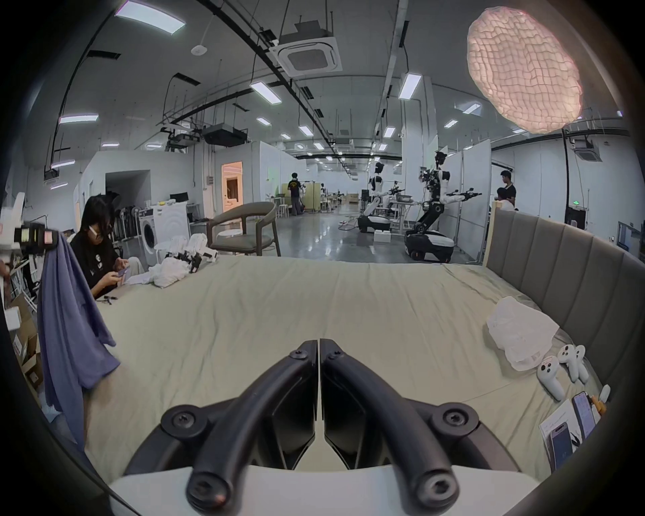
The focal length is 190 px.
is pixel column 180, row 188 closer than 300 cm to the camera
no
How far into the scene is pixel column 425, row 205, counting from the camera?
About 234.7 cm.
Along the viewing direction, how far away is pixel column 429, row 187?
About 227.3 cm from the camera.
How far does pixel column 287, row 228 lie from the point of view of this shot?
Close to 474.4 cm.
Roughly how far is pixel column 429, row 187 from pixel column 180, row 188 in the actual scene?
That's roughly 783.5 cm.
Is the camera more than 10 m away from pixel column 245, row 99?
no
